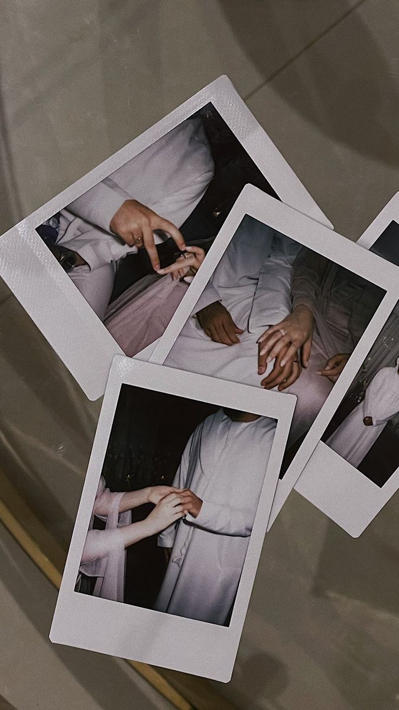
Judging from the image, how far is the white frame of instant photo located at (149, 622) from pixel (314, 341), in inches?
3.8 in
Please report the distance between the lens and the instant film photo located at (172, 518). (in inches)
12.1 in
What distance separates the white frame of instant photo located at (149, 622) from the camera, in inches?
12.2 in
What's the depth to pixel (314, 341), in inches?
12.4 in
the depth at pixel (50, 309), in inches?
12.3 in
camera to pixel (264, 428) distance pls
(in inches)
12.4 in
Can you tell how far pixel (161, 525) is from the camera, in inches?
12.1 in
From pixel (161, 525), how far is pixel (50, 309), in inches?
2.8 in
